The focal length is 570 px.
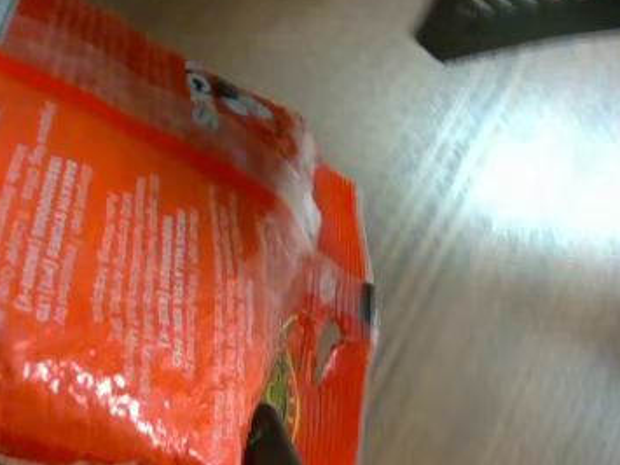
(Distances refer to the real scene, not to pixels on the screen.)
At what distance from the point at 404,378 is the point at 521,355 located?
0.07 metres

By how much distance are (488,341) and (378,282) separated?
6.6 centimetres

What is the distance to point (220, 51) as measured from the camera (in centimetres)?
24.2

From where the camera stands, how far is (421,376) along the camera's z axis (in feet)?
0.89

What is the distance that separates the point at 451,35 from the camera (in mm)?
163

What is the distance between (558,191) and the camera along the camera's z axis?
12.07 inches

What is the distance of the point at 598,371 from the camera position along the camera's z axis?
12.19 inches

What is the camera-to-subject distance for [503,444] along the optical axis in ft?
0.94

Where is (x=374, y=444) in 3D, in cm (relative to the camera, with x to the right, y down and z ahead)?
(2.8, 9.5, 25.8)

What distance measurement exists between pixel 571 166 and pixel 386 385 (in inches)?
6.01

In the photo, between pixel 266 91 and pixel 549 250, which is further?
pixel 549 250

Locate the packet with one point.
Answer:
(37, 252)

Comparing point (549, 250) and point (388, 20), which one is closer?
point (388, 20)

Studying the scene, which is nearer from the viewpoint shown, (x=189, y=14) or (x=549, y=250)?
(x=189, y=14)

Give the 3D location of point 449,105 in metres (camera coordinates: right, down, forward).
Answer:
(0.067, -0.062, 0.285)

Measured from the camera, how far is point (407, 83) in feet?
0.91

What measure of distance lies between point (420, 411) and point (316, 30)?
0.18m

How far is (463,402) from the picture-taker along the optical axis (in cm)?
27.7
